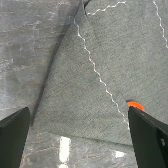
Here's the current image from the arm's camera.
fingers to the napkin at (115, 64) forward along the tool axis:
0.17 m
